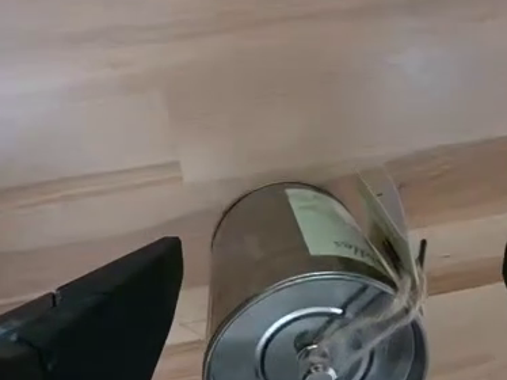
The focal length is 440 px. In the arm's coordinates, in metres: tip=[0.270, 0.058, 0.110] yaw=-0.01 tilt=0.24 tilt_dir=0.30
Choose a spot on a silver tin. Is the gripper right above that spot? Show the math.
Silver tin: pixel (285, 288)
Spot straight below the gripper: (268, 161)
Error right in the picture ≈ -0.010 m, ignoring height (the point only appears right of the landing spot because of the viewpoint)
Error up in the picture ≈ -0.019 m
Picture right, in the arm's axes = (cos(yaw), sin(yaw)) = (cos(-0.01), sin(-0.01)) = (1.000, -0.010)
Picture up, in the arm's axes = (-sin(yaw), cos(yaw)) = (0.010, 1.000)
Move = error right × picture right + error up × picture up = -0.010 × (1.000, -0.010) + (-0.019) × (0.010, 1.000) = (-0.010, -0.019) m
Target = tip + move = (0.270, 0.058) + (-0.010, -0.019) = (0.260, 0.039) m
Length of the move = √((-0.010)² + (-0.019)²) = 0.021 m
Lined up (within 0.02 m)? 0.021 ≥ 0.02, so no
